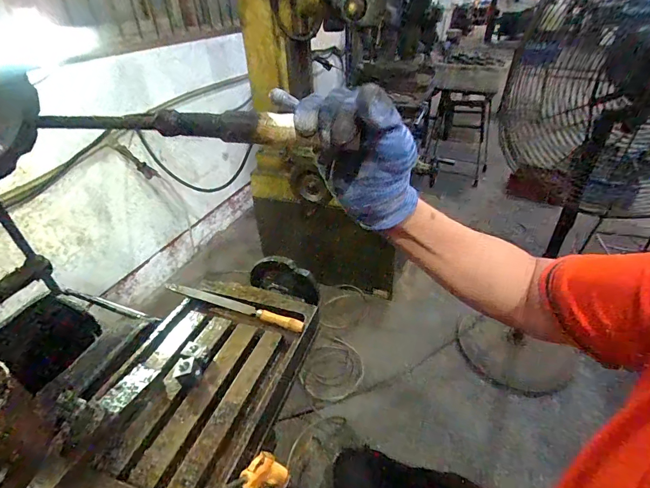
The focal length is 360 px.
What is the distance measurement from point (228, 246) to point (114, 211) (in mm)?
910

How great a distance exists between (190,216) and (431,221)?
83.33 inches

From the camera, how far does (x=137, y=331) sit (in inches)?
23.14

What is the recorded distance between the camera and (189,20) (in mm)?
2043

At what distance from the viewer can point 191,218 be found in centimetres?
223.5

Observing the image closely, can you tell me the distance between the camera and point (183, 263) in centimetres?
222.6

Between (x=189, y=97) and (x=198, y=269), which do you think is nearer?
(x=189, y=97)

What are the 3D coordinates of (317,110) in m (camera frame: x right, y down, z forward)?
(-0.005, -0.098, 0.267)

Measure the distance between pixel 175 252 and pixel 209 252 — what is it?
0.351 m

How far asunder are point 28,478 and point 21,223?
1.284 meters

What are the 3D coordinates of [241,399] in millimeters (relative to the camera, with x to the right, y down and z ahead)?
(-116, 216, 502)

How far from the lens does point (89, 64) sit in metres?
1.668

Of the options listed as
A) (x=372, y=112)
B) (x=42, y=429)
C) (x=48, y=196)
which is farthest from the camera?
(x=48, y=196)

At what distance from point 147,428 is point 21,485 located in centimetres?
12.6

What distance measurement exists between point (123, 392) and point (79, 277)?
4.597ft

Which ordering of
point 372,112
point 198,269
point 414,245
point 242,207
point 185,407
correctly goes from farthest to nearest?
point 242,207
point 198,269
point 185,407
point 414,245
point 372,112

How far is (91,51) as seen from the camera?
1700mm

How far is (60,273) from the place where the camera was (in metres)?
1.502

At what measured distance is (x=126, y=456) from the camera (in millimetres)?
437

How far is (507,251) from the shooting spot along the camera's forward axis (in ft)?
1.240

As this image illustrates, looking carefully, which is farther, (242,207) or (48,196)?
(242,207)

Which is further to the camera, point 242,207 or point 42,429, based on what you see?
point 242,207

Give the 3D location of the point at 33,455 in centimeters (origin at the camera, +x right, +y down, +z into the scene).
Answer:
(-31.1, 22.6, 38.7)
